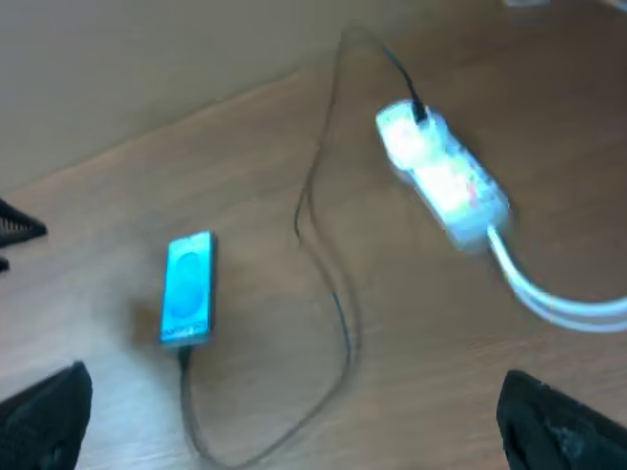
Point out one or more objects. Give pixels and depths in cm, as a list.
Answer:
- white power strip [443,176]: 48.5 cm

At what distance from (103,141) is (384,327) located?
0.610 meters

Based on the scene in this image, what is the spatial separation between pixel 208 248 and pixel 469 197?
1.068 ft

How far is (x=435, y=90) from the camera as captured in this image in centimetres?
58.9

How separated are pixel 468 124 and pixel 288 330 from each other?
0.341 m

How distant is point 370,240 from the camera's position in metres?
0.500

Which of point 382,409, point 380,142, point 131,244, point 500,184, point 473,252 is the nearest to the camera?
point 382,409

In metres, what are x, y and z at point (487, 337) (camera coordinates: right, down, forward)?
(0.165, 0.098, 0.410)

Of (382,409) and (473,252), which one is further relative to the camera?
(473,252)

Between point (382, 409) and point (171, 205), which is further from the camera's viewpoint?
point (171, 205)

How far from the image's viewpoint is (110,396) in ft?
1.628

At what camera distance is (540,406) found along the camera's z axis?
8.1cm

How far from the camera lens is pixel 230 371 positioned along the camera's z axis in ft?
1.533

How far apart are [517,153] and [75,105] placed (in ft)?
2.189

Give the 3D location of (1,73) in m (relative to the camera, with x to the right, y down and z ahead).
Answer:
(-0.470, -0.243, 0.612)

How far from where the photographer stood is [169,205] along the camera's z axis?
633 millimetres

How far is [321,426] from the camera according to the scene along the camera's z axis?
16.21 inches

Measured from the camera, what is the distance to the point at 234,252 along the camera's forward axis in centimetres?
54.9
